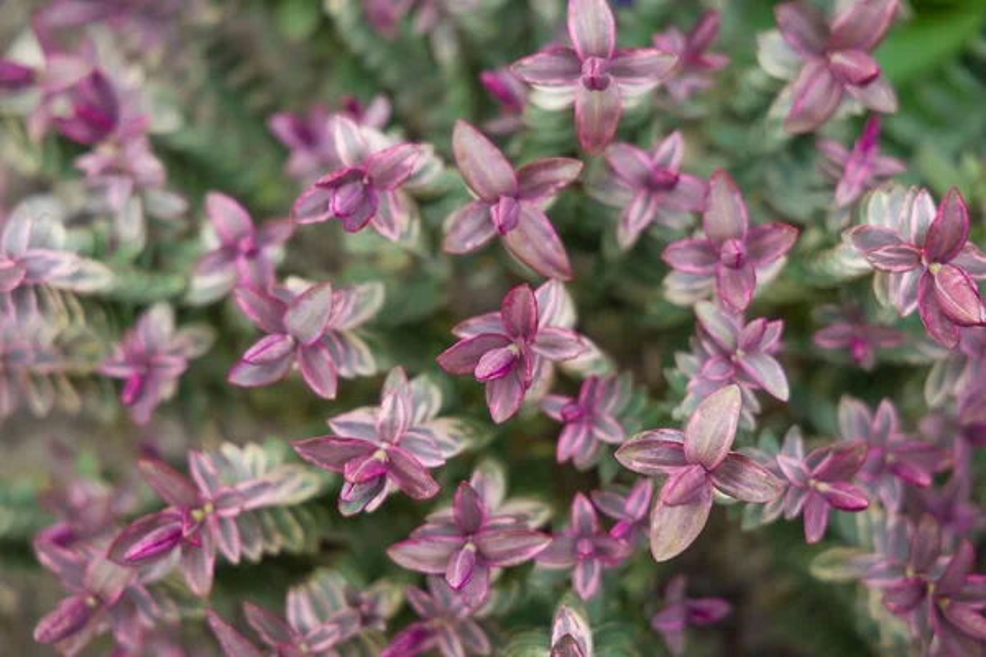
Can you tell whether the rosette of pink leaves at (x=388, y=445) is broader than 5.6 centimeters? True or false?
false
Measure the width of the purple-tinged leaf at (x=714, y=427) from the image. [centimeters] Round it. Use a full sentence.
Side to side, the width of the purple-tinged leaf at (x=714, y=427) is about 1 centimeter.
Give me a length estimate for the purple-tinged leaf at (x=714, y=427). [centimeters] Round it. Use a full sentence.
In the real world, the longest dimension of the purple-tinged leaf at (x=714, y=427) is about 2 centimeters.
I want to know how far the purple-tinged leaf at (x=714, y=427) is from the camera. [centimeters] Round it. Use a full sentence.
Relative to the camera, the purple-tinged leaf at (x=714, y=427) sits at a depth of 32 centimeters.
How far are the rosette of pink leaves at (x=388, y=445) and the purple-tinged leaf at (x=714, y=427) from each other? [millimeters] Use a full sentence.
From the rosette of pink leaves at (x=388, y=445) to the purple-tinged leaf at (x=714, y=427) it is 78 millimeters.
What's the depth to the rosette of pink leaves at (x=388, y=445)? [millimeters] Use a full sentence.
The rosette of pink leaves at (x=388, y=445) is at a depth of 349 millimeters.
